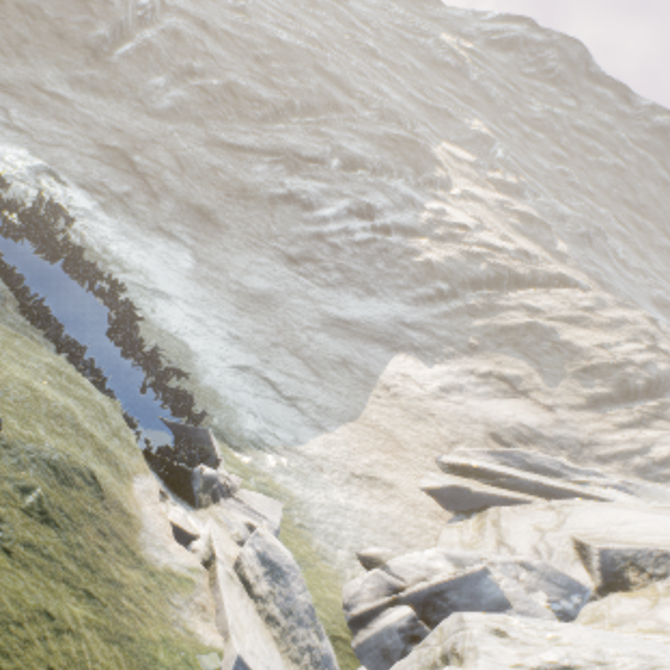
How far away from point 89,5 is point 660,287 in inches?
2135

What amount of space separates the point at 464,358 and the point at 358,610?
64.8 feet

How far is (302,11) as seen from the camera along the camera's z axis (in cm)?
6624

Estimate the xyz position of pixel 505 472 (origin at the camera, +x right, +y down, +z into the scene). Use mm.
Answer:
(5297, 4385, 22018)

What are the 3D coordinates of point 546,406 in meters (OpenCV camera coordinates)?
(8.85, 3.08, 29.91)

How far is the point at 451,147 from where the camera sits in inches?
2436

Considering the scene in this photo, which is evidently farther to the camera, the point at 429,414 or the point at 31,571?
the point at 429,414

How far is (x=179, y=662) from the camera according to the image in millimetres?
7337

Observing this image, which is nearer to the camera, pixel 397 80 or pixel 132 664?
pixel 132 664

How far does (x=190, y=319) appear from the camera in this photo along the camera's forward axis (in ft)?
69.8

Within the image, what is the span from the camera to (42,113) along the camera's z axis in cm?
2654

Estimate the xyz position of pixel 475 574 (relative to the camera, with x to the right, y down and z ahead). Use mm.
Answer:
(2589, 4497, 12945)

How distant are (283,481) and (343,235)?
20441mm

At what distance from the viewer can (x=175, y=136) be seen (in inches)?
1288

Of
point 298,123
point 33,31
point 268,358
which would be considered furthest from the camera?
point 298,123

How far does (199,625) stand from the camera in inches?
329

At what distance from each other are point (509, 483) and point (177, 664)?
52.9ft

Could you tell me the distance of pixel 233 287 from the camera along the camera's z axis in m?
25.7

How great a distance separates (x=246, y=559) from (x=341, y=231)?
25.4 metres

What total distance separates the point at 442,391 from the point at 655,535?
11340mm

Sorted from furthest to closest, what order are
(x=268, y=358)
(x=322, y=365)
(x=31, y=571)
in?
1. (x=322, y=365)
2. (x=268, y=358)
3. (x=31, y=571)

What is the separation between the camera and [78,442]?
30.8ft

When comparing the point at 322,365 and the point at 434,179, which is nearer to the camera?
the point at 322,365
